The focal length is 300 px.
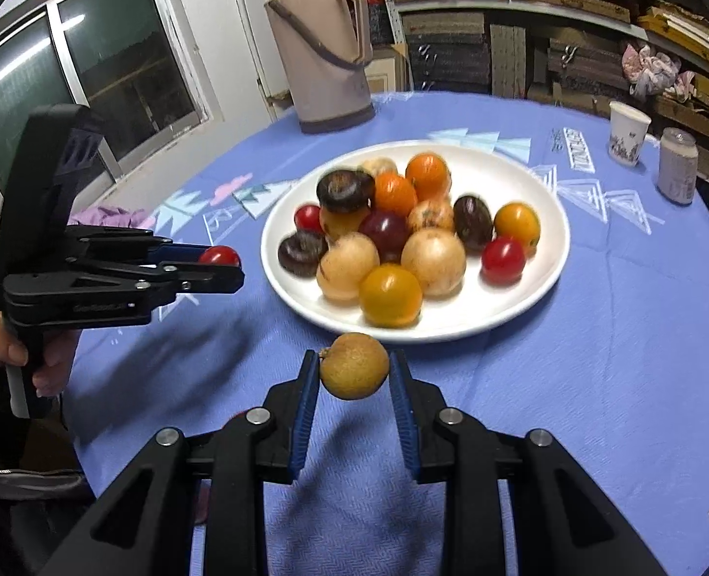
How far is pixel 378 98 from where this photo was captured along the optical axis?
1.967 feet

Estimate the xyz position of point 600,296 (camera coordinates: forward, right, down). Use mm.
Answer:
(173, 187, 7)

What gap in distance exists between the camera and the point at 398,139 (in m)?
0.418

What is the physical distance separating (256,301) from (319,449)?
0.139 meters

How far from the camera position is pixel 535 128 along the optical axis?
1.260 feet

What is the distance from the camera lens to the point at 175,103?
1086 millimetres

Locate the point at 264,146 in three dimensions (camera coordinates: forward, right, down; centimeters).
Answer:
(53.4, -18.0, -28.1)

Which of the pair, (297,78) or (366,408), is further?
(297,78)

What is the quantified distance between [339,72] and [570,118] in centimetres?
45.0

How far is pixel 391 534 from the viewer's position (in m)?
0.114

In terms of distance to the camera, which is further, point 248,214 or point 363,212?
point 248,214

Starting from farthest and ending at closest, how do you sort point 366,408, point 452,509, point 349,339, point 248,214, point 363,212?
point 248,214
point 363,212
point 366,408
point 349,339
point 452,509

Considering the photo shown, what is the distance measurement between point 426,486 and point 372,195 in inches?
7.99

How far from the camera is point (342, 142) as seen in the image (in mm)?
454

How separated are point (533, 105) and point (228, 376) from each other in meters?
0.699

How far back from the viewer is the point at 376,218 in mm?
214

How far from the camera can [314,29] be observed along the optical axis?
14.29 inches

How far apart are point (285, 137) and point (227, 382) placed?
0.517 meters

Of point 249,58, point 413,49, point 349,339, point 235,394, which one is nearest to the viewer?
point 349,339

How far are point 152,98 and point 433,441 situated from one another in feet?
5.400

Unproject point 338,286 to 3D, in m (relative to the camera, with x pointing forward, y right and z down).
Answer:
(0.190, -0.010, -0.001)

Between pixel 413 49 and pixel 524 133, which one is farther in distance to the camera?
pixel 413 49

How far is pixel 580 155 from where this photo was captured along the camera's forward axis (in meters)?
0.310
